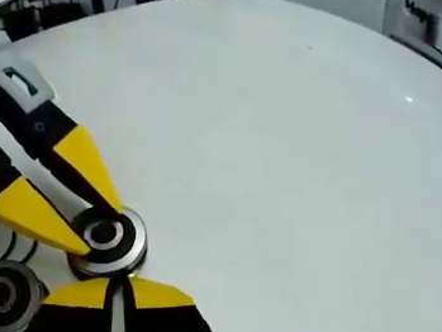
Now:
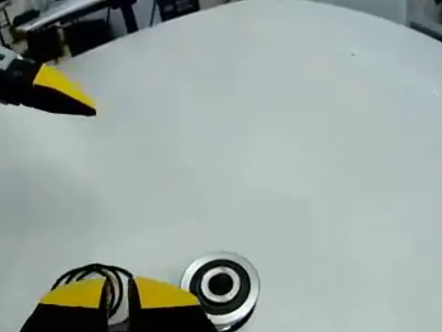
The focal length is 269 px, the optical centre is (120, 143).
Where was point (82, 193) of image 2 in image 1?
[11, 150]
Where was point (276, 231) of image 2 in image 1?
[183, 194]
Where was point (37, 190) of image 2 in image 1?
out of view
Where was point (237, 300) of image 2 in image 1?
[120, 251]
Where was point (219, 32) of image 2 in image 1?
[178, 18]
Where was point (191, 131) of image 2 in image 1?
[121, 100]
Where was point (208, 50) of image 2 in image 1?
[161, 32]
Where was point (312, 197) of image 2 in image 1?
[228, 167]
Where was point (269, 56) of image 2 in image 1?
[220, 41]
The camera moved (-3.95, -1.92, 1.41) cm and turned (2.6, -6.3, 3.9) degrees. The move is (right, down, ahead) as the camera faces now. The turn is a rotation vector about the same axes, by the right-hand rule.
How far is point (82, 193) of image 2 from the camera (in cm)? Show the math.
In image 1: (11, 150)
Lens distortion: too large to triangulate
Depth: about 21.9 cm
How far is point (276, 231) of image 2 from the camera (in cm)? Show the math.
In image 1: (183, 194)
Lens distortion: too large to triangulate
Depth: about 14.4 cm
